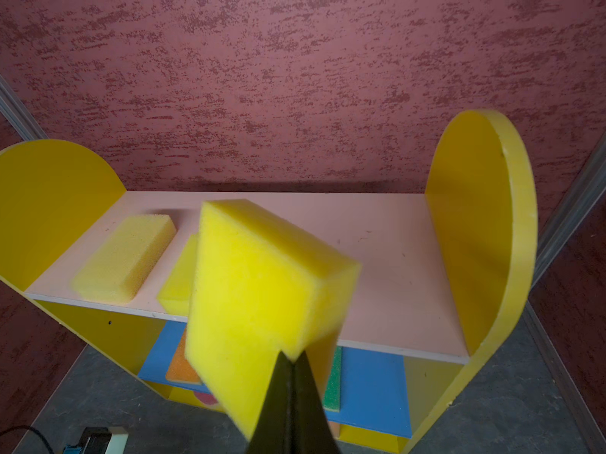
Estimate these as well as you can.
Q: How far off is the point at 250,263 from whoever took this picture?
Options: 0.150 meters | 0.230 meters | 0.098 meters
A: 0.098 meters
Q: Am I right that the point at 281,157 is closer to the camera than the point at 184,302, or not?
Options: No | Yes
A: No
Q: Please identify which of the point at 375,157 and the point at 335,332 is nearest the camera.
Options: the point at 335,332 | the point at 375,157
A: the point at 335,332
